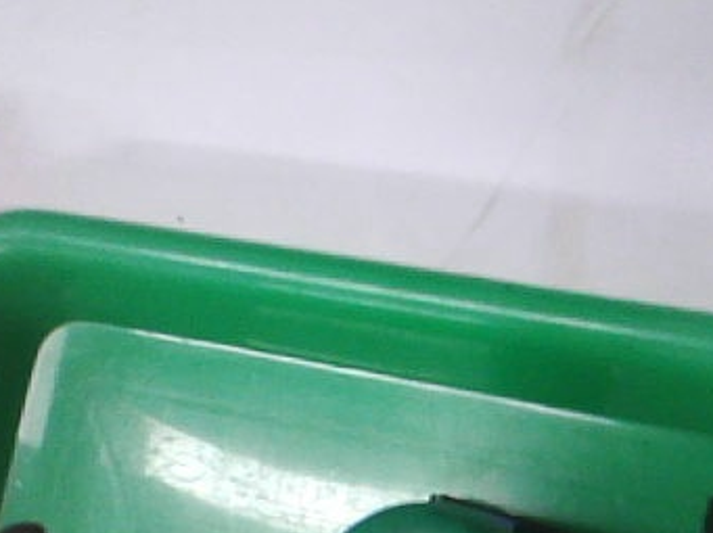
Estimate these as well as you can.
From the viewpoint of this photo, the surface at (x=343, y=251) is 240 mm away.
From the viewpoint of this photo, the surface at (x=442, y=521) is 147 mm away.
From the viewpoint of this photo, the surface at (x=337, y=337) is 222 mm away.
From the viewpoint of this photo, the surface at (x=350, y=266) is 212 mm away.
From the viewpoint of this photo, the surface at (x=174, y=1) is 266 mm away.
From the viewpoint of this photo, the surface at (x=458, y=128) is 241 mm away.
